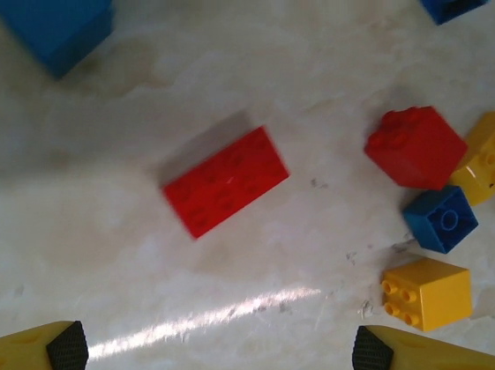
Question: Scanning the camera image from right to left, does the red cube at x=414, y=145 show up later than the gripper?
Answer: no

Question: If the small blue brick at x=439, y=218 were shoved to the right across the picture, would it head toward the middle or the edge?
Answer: the edge

